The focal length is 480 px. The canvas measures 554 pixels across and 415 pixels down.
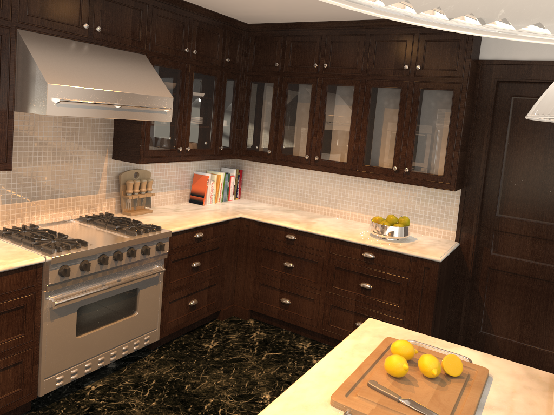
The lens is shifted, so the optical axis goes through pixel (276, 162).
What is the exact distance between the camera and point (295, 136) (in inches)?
165

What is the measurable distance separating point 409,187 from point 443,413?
8.75ft

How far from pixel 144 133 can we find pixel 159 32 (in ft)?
2.47

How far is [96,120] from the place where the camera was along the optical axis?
3487mm

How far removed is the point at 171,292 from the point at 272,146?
60.6 inches

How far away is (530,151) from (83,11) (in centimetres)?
327

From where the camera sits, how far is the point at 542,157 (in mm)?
3536

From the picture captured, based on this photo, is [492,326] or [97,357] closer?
[97,357]

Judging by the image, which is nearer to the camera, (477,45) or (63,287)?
(63,287)

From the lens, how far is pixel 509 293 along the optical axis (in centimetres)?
369

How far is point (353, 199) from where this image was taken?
4.23 m

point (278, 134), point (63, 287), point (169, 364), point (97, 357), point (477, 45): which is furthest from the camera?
point (278, 134)

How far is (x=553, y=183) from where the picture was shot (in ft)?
11.5

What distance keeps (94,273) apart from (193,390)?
0.98 meters

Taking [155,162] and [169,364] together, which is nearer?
[169,364]

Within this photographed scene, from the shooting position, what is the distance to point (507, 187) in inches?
144

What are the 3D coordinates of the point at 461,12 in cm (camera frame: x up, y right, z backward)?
(6, 7, -18)

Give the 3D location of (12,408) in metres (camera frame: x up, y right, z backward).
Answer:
(-1.31, -1.41, -2.55)

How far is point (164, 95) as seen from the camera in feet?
10.6

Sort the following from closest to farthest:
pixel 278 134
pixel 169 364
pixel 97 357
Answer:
pixel 97 357
pixel 169 364
pixel 278 134

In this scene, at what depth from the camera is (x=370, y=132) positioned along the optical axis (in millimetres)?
3818

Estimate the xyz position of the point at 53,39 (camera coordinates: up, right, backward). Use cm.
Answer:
(72, -131, -279)

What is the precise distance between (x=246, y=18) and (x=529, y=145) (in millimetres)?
2492
